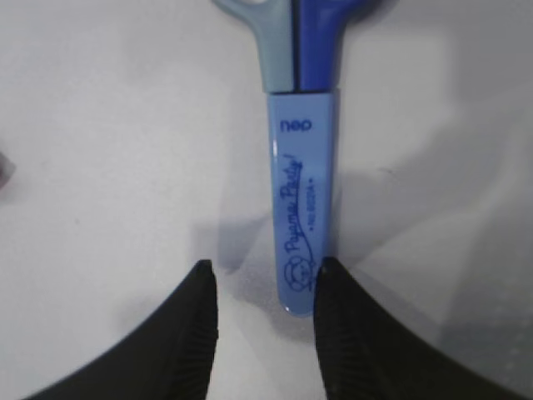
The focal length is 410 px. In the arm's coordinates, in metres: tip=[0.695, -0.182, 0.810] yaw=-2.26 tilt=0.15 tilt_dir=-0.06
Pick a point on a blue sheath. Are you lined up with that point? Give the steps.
Blue sheath: at (302, 209)
Going straight down, the gripper lands at: (266, 256)
Offset right in the image ≈ 0.011 m
Offset up in the image ≈ 0.018 m
Image right, in the arm's axes = (cos(yaw), sin(yaw)) = (cos(-2.26), sin(-2.26)) = (-0.636, -0.772)
Image up, in the arm's axes = (-sin(yaw), cos(yaw)) = (0.772, -0.636)
Move = offset right × image right + offset up × image up = 0.011 × (-0.636, -0.772) + 0.018 × (0.772, -0.636) = (0.007, -0.020) m
New position = tip + move = (0.695, -0.182) + (0.007, -0.020) = (0.702, -0.202) m
Distance to move = √(0.007² + (-0.020)²) = 0.021 m
Lined up (within 0.02 m)? 0.021 ≥ 0.02, so no
